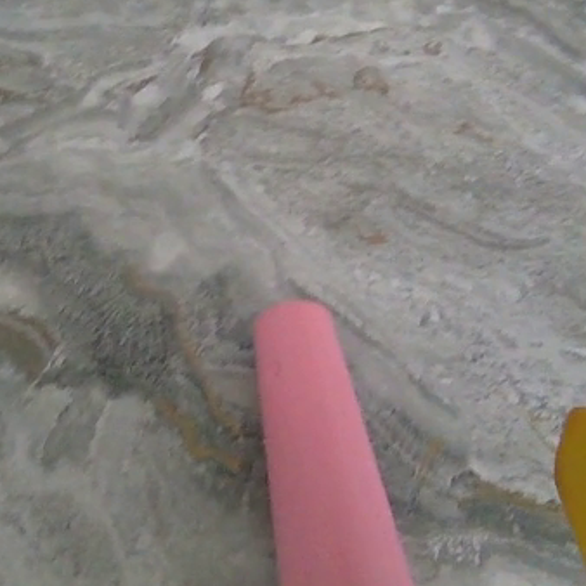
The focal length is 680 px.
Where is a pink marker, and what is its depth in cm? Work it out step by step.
Location: (325, 455)
Opposite edges: (267, 481), (373, 449)
Apparent size = sqrt((373 - 267)**2 + (481 - 449)**2) = 111 px
True size ~ 2.5 cm
Distance = focal length * true size / apparent size = 680 * 2.5 / 111 = 15.3 cm
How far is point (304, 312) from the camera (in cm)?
17.9
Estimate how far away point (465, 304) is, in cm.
20.3
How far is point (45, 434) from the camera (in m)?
0.182
